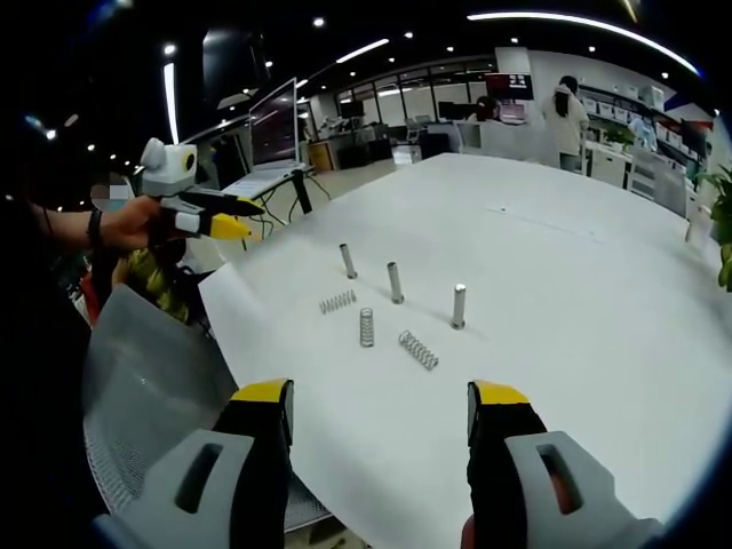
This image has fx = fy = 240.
Q: Compute the depth of the pins near (395,281) in camera coordinates.
A: Approximately 298 mm.
Q: Which has more distance from the camera: point (436,356) or point (551,203)?
A: Point (551,203).
Q: Quick check: how far is point (251,255) from the pins near (395,281)?
A: Approximately 412 mm.
Q: Report the depth value at point (175,221).
A: Approximately 204 mm.
Q: Estimate the distance between the camera and point (251,255).
A: Approximately 538 mm.
Q: How far does point (551,203) sit from point (349,439)?
A: Approximately 656 mm.
Q: Who's closer to the camera, point (341,94) or point (421,416)?
A: Point (421,416).
